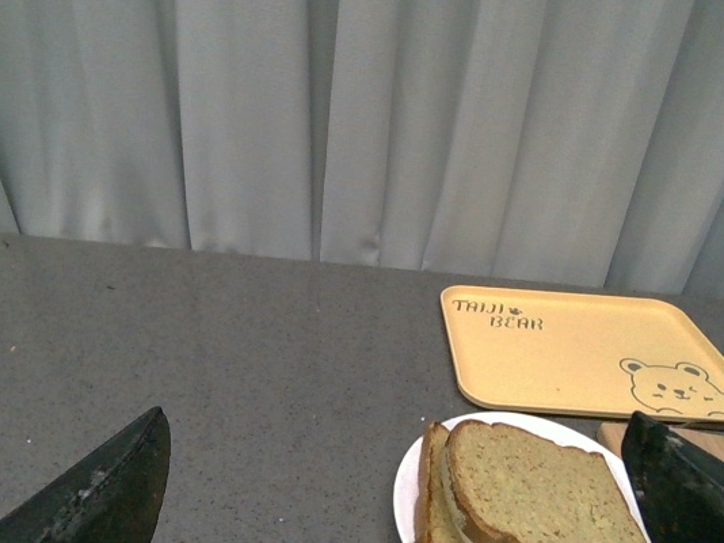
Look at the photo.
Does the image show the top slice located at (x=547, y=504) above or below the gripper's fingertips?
below
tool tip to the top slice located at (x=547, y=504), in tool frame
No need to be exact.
12 cm right, 21 cm down, 16 cm forward
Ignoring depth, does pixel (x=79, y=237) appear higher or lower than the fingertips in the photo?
higher
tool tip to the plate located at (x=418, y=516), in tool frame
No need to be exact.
4 cm right, 23 cm down, 18 cm forward
